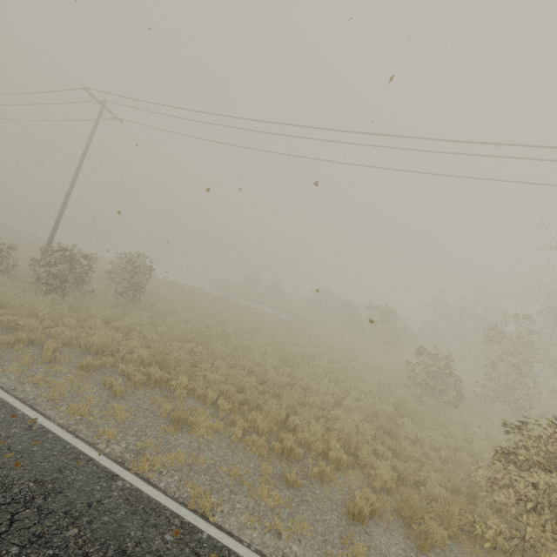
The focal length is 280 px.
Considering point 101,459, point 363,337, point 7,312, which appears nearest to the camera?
point 101,459

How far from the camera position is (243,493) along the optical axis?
5785mm

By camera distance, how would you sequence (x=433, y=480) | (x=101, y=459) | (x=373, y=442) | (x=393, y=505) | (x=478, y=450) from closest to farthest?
(x=101, y=459), (x=393, y=505), (x=433, y=480), (x=373, y=442), (x=478, y=450)

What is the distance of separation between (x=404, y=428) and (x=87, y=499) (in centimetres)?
949

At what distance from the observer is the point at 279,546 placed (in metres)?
4.86

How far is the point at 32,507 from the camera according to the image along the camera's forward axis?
4.29 m

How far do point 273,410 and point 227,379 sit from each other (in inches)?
113

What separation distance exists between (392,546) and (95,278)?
2189 cm

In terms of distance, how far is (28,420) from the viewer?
6.00 m

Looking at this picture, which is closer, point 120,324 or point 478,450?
point 478,450

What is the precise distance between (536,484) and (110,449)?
842 cm

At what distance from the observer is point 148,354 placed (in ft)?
35.0

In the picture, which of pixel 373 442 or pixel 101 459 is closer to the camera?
pixel 101 459

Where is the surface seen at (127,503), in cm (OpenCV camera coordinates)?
(-259, 386, 478)

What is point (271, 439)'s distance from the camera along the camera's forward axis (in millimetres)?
7840

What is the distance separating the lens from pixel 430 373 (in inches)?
538

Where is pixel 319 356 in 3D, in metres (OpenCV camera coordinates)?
(2.38, 4.47, 16.00)

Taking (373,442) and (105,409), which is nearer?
(105,409)

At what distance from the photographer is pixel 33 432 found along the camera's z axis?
5758 millimetres

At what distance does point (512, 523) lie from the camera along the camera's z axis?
695 centimetres

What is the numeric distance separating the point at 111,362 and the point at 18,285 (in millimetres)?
9391

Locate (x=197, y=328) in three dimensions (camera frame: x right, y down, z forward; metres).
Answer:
(-4.39, 2.73, 15.19)

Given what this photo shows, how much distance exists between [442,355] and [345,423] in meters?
7.72
